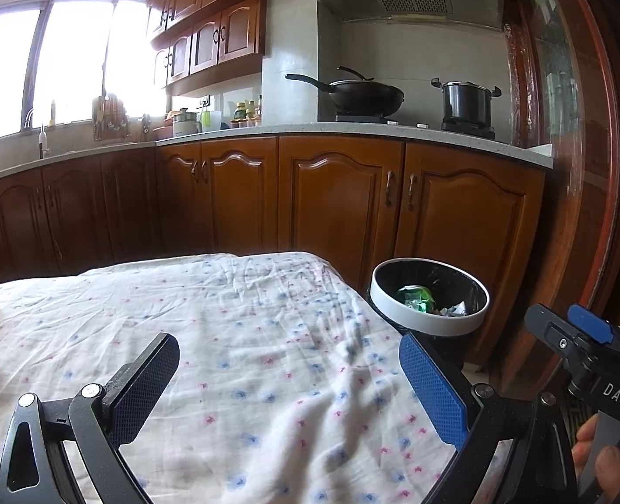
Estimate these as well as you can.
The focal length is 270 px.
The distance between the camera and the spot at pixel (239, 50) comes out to 45.8 inches.
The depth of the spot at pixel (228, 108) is 66.4 inches.
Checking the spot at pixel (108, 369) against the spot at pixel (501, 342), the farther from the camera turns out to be the spot at pixel (501, 342).
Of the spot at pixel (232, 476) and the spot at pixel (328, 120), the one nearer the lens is the spot at pixel (232, 476).
